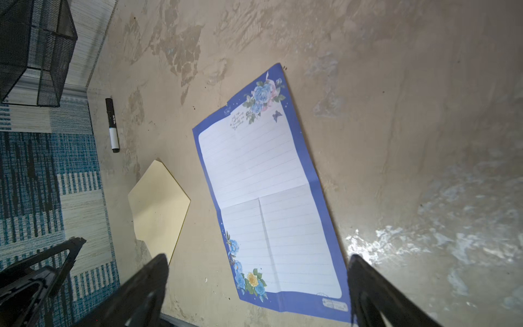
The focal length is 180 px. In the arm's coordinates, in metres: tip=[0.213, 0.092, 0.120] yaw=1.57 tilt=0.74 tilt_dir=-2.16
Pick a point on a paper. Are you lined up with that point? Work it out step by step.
Paper: pixel (284, 253)
Where the gripper would land if it went straight down: (327, 208)
Error right in the image ≈ -0.048 m
Error up in the image ≈ -0.061 m
Image right, in the arm's axes = (cos(yaw), sin(yaw)) = (cos(1.57), sin(1.57)) = (0.001, 1.000)
Image up, in the arm's axes = (-sin(yaw), cos(yaw)) = (-1.000, 0.001)
Move = error right · image right + error up · image up = -0.048 · (0.001, 1.000) + (-0.061) · (-1.000, 0.001) = (0.061, -0.048) m
Goal = tip + move = (0.213, 0.092) + (0.061, -0.048) = (0.274, 0.044) m
Length of the move = √(0.061² + (-0.048)²) = 0.078 m
Lined up (within 0.02 m)? 0.078 ≥ 0.02, so no
